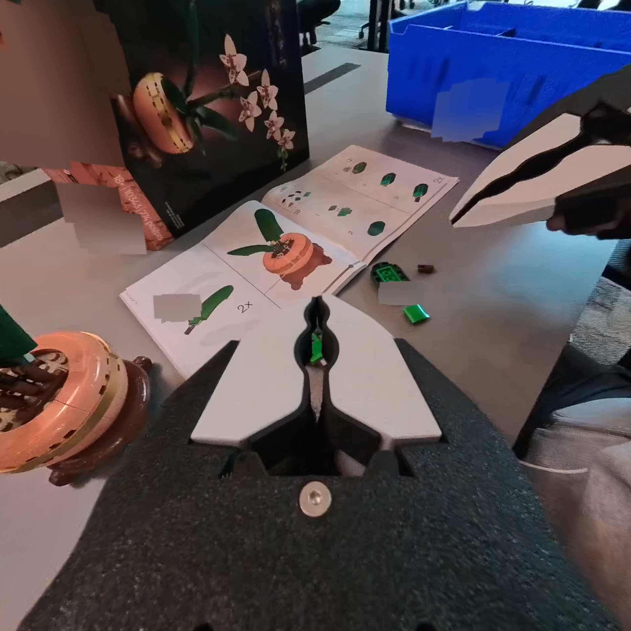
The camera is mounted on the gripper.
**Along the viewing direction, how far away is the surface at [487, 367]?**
~208 millimetres.

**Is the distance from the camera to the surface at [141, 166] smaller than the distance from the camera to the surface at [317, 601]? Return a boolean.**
False

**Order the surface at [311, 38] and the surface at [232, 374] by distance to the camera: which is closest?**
The surface at [232, 374].

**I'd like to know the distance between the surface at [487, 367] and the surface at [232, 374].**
~206 millimetres.

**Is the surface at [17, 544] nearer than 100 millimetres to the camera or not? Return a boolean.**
False

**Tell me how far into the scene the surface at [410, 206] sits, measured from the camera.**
~323 millimetres.

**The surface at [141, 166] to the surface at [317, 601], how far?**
~336 millimetres.

